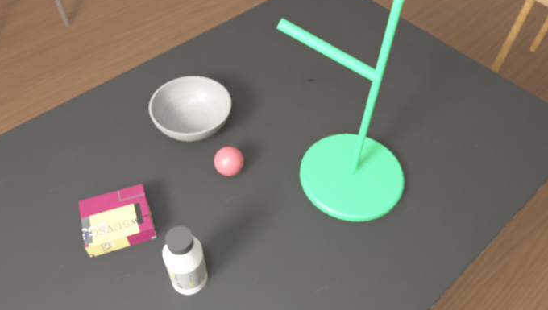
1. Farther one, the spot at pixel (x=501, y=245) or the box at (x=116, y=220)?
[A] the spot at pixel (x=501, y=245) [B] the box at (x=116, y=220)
[A] the spot at pixel (x=501, y=245)
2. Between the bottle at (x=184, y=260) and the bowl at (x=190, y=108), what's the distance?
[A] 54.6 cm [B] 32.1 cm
[B] 32.1 cm
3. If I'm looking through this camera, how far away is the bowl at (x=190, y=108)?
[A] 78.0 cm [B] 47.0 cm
[A] 78.0 cm
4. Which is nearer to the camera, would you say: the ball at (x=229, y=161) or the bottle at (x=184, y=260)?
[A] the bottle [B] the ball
[A] the bottle
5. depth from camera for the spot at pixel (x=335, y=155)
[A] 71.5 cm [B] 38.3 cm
[A] 71.5 cm
